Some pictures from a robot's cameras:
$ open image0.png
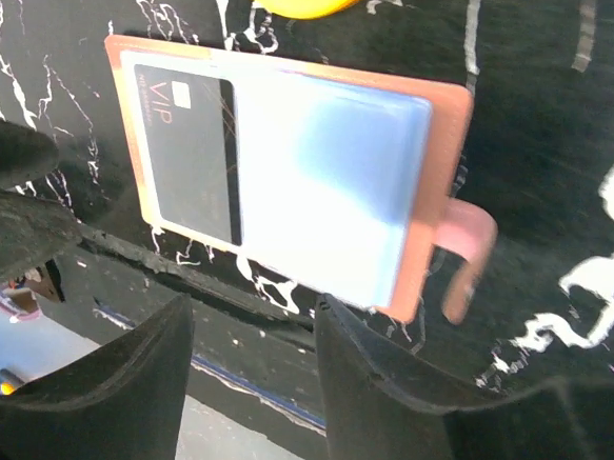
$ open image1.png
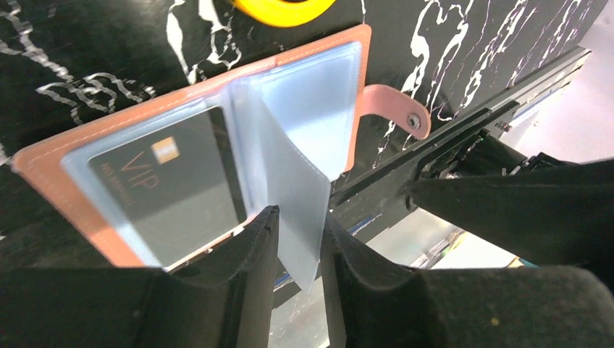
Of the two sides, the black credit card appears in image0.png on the left.
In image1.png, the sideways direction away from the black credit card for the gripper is right.
